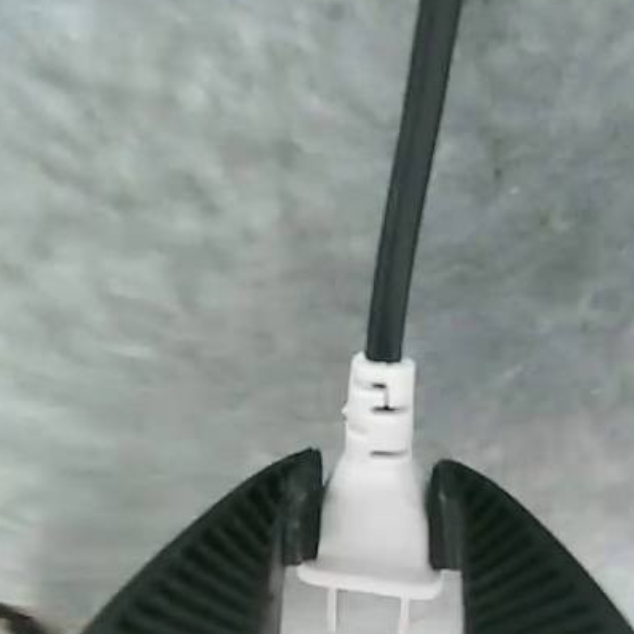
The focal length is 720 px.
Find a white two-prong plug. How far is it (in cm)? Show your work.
Position in the image: (372, 550)
Endpoints: (368, 593), (394, 365)
Apparent span = sqrt((394 - 368)^2 + (593 - 365)^2) = 229 px
Physical span ≈ 3.9 cm
Distance from the camera = focal length * physical span / apparent span = 720 * 3.9 / 229 = 12.3 cm
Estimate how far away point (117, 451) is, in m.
0.172
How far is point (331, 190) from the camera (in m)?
0.121
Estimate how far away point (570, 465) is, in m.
0.149
